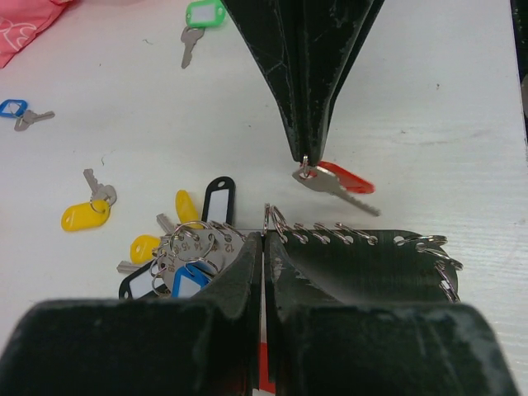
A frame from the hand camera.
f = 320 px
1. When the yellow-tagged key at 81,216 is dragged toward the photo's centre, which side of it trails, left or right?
Left
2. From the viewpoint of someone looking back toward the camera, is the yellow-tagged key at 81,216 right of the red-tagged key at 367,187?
Yes
